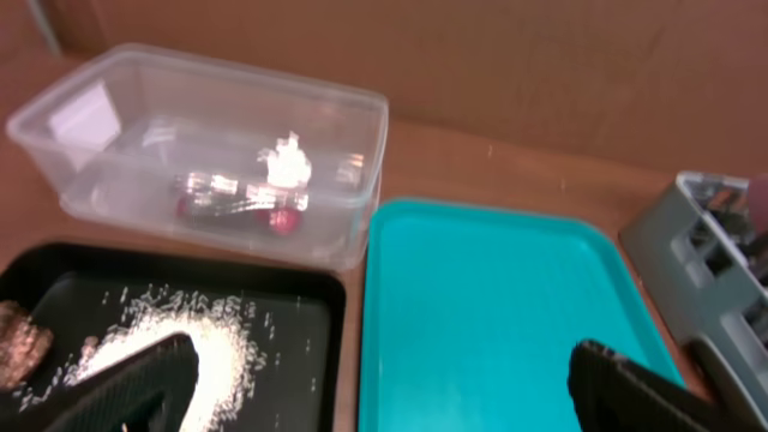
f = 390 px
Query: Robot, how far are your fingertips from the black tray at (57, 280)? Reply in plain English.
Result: Straight-line range from the fingertips to the black tray at (57, 280): 377 millimeters.
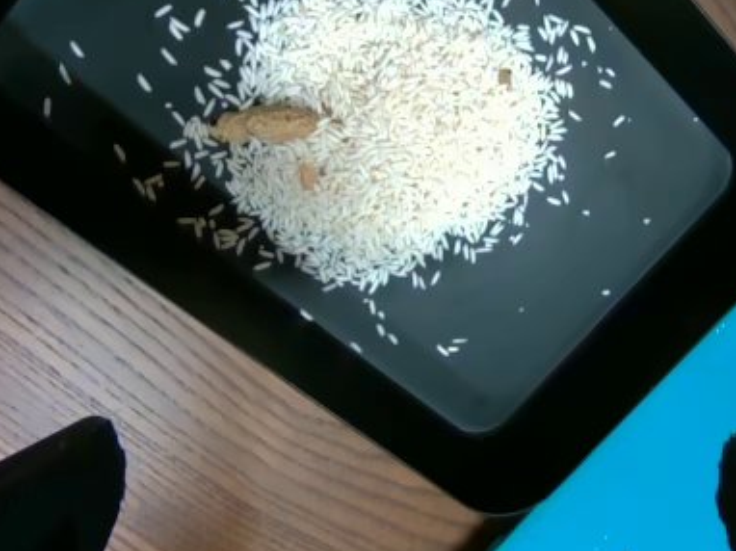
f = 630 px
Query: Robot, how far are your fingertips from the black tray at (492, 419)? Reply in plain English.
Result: Straight-line range from the fingertips to the black tray at (492, 419): 191 millimeters.
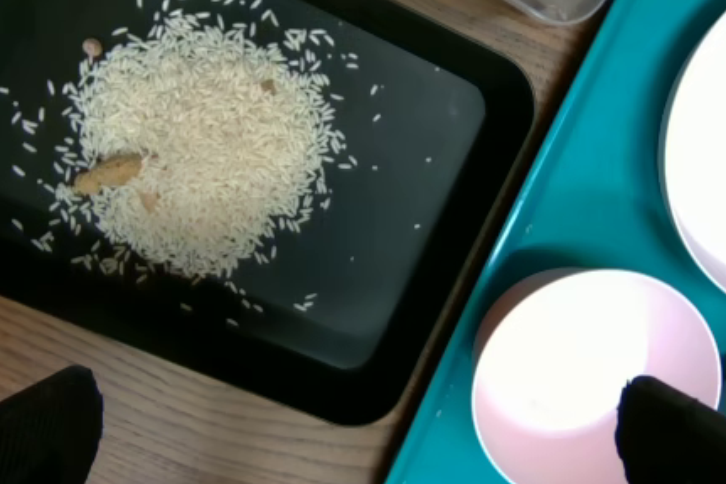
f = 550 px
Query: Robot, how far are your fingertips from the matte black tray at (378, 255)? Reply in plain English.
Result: Straight-line range from the fingertips to the matte black tray at (378, 255): 192 millimeters.
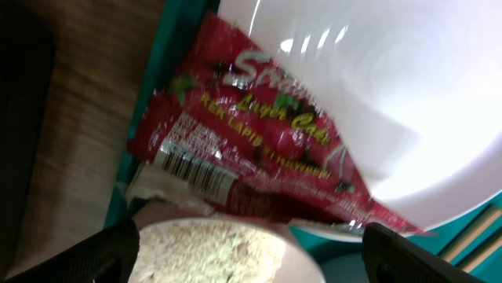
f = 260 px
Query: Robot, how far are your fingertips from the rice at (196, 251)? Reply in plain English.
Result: Straight-line range from the fingertips to the rice at (196, 251): 67 millimeters.
